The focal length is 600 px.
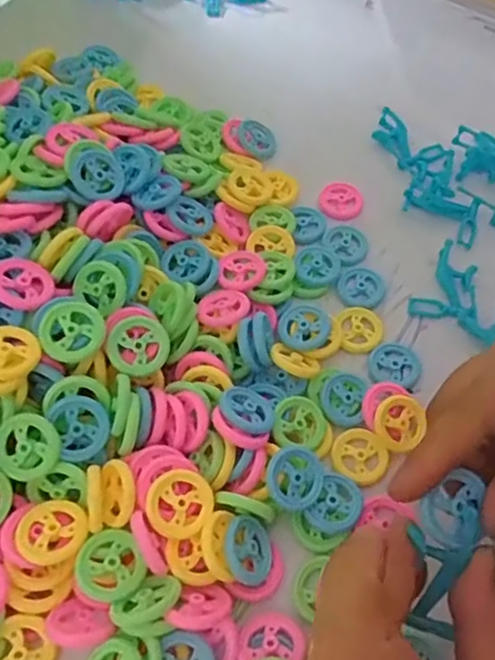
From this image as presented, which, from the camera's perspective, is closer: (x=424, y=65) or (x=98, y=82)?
(x=98, y=82)

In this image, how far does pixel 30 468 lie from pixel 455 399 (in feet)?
0.62

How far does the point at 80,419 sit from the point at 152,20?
39.2 centimetres

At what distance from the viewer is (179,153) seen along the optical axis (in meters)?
0.40

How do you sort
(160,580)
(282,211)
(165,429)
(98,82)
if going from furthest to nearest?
(98,82) > (282,211) > (165,429) > (160,580)

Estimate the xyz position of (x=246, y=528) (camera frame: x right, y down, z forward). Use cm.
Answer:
(0.0, 9.2, 28.0)

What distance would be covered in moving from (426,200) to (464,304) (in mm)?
82

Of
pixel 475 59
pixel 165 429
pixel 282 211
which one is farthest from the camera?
pixel 475 59

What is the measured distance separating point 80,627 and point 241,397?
121mm

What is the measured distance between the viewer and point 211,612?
0.26 m

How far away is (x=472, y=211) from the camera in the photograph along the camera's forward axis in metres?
0.39

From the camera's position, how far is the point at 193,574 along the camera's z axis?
0.27m

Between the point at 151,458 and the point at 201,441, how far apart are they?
25mm

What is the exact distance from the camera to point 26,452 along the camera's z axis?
10.98 inches

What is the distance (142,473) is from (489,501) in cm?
15.3

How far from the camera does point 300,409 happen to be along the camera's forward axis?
31.4cm

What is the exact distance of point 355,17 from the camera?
0.54 m

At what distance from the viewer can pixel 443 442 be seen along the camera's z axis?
0.22m

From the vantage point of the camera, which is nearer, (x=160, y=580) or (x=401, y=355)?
(x=160, y=580)

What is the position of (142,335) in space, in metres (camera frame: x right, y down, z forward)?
(-0.052, 0.002, 0.306)

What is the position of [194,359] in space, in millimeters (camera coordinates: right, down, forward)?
(-27, 15, 318)

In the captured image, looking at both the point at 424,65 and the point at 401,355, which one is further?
the point at 424,65

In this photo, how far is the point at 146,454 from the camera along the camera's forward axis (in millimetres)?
291
